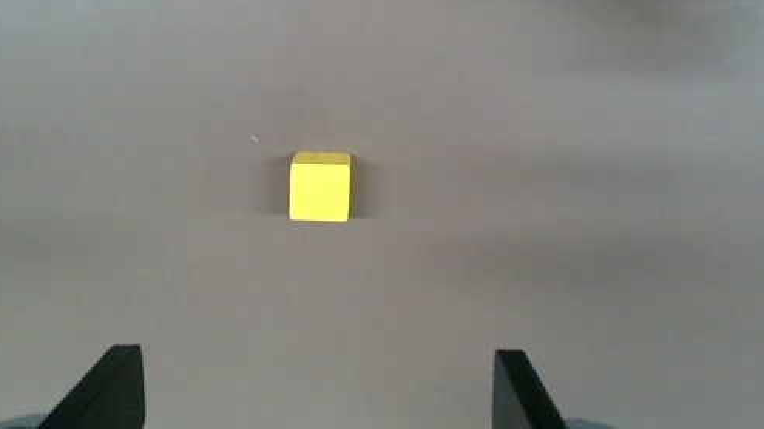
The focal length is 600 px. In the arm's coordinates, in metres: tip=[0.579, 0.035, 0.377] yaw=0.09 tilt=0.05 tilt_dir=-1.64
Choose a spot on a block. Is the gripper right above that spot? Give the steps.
Block: pixel (320, 175)
Where the gripper would land: (350, 145)
Offset right in the image ≈ -0.024 m
Offset up in the image ≈ -0.016 m
Image right, in the arm's axes = (cos(yaw), sin(yaw)) = (cos(0.09), sin(0.09)) = (0.996, 0.090)
Image up, in the arm's axes = (-sin(yaw), cos(yaw)) = (-0.090, 0.996)
Move = offset right × image right + offset up × image up = -0.024 × (0.996, 0.090) + (-0.016) × (-0.090, 0.996) = (-0.022, -0.018) m
Target = tip + move = (0.579, 0.035) + (-0.022, -0.018) = (0.557, 0.017) m
Length of the move = √((-0.022)² + (-0.018)²) = 0.028 m
Lined up (within 0.02 m)? 0.028 ≥ 0.02, so no
